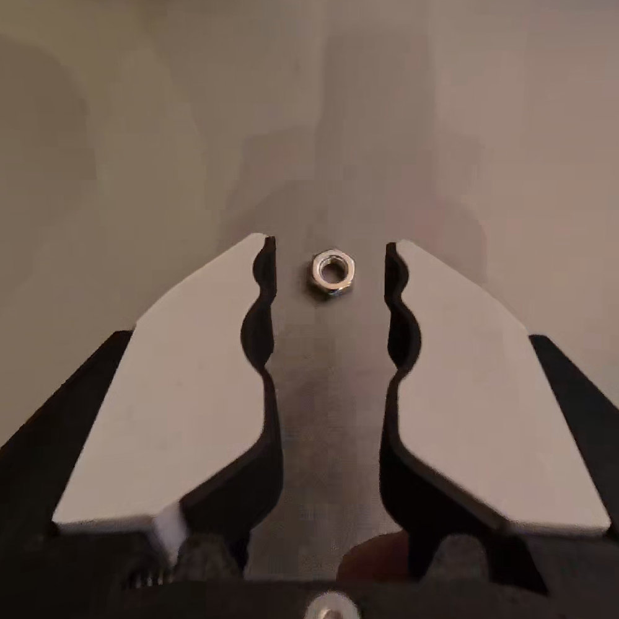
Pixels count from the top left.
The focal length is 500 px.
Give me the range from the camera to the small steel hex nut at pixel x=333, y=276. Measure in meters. ~0.193m
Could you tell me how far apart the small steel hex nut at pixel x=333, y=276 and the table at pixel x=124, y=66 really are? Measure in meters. ~0.132m
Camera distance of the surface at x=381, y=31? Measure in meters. ~0.221m
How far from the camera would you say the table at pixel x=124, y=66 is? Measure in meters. ~0.215m
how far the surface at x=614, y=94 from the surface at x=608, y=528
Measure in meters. ~0.221m
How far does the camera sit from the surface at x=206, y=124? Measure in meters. ~0.209m
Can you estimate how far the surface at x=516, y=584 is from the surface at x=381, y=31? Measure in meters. ~0.227m
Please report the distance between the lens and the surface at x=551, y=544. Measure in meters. ~0.062m
